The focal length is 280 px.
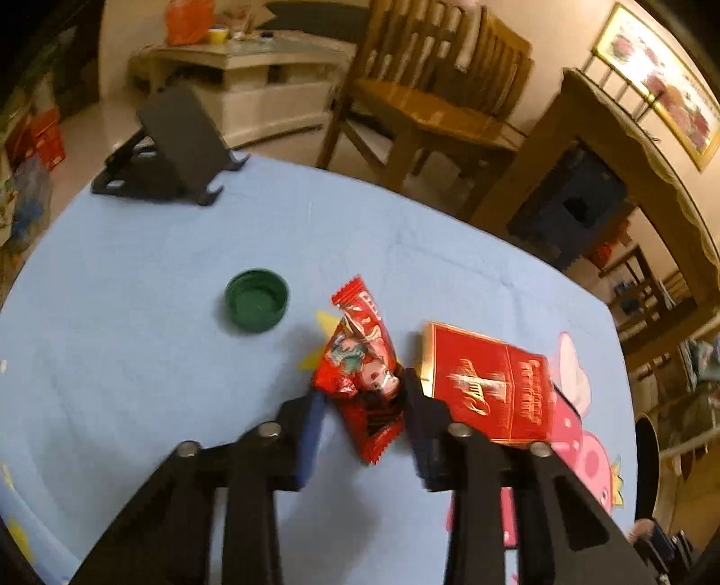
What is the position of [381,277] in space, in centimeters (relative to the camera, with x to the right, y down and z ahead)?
(1.3, -2.1, 17.8)

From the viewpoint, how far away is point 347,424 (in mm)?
123

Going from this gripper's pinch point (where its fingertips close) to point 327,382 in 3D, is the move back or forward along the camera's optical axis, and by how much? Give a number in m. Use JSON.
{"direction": "back", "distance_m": 0.027}

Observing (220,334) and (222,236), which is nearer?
(220,334)

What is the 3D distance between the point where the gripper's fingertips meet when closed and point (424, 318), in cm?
6.3

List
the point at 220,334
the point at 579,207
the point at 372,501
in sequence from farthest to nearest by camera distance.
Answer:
the point at 579,207
the point at 220,334
the point at 372,501

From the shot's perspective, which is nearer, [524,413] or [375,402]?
[375,402]

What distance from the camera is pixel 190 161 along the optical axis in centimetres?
15.0

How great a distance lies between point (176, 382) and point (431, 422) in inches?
4.58

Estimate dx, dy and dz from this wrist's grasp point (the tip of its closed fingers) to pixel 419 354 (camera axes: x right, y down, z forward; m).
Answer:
(0.033, -0.009, 0.026)

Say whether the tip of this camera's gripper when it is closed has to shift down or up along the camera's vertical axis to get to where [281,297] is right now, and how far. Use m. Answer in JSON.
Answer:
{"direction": "up", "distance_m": 0.041}

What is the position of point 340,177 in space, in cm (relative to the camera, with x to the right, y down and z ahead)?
(-1.9, -11.8, 22.4)

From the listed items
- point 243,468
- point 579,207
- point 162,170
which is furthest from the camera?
point 579,207

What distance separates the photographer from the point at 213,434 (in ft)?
0.342

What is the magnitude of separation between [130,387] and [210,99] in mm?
1184

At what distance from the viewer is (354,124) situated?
132.9cm

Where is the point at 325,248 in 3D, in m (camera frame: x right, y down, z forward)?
(-0.024, -0.040, 0.177)

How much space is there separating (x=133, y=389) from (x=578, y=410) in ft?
1.034

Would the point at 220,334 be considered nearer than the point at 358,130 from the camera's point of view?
Yes

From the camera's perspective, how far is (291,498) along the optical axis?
0.100m

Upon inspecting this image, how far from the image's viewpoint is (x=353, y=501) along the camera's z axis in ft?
0.349

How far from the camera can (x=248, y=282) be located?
13.7 cm

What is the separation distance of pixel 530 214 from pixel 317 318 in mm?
1361

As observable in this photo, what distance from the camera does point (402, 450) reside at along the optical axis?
0.126 m

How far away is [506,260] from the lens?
0.752 ft

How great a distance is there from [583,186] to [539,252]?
443mm

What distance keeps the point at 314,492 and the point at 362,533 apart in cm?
3.1
